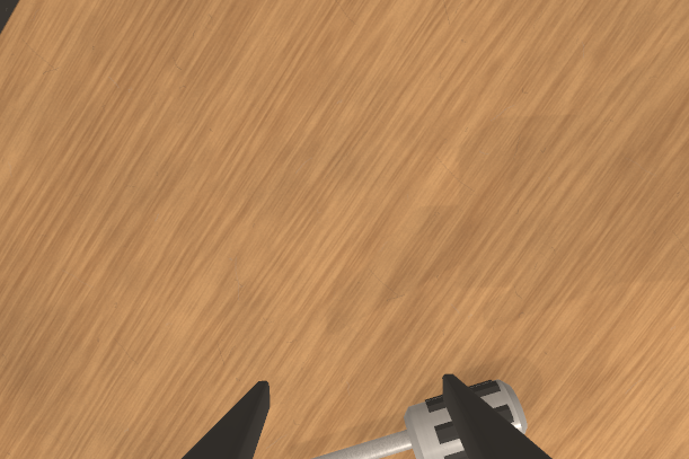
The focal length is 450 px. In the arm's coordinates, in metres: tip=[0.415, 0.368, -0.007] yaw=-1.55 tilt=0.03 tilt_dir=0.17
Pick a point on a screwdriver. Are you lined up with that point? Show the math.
Screwdriver: at (420, 435)
Spot straight below the gripper: (354, 352)
Offset right in the image ≈ 0.022 m
Offset up in the image ≈ -0.024 m
Image right, in the arm's axes = (cos(yaw), sin(yaw)) = (cos(-1.55), sin(-1.55)) = (0.021, -1.000)
Image up, in the arm's axes = (-sin(yaw), cos(yaw)) = (1.000, 0.021)
Move = offset right · image right + offset up · image up = 0.022 · (0.021, -1.000) + (-0.024) · (1.000, 0.021) = (-0.024, -0.023) m
Target = tip + move = (0.415, 0.368) + (-0.024, -0.023) = (0.391, 0.345) m
Distance to move = √((-0.024)² + (-0.023)²) = 0.033 m
Lined up (within 0.02 m)? 0.033 ≥ 0.02, so no
